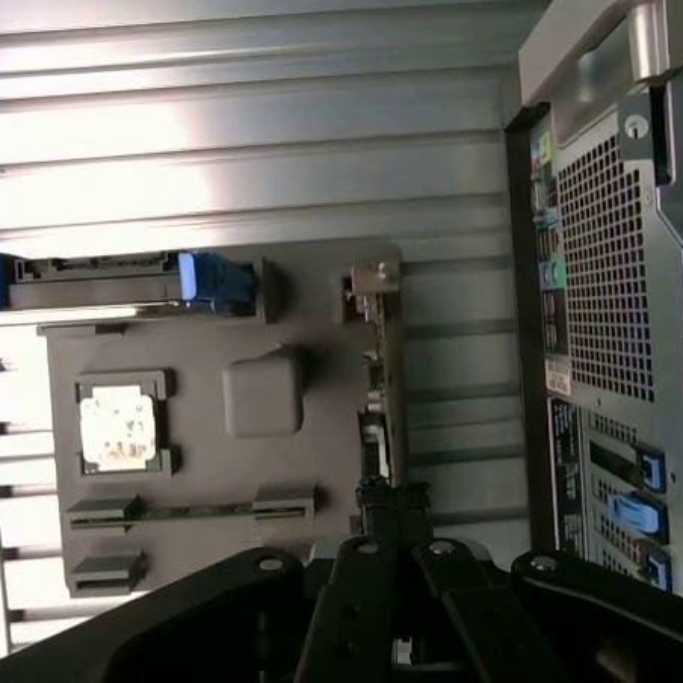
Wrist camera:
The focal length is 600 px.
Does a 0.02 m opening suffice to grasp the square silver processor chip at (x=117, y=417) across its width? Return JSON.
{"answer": false}
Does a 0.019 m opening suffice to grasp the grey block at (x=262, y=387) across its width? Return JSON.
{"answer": false}
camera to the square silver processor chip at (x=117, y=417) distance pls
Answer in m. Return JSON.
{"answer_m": 0.349}
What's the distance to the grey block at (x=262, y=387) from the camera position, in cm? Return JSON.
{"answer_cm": 22.6}
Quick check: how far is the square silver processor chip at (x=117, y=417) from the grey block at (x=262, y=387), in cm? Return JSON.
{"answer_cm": 16.5}
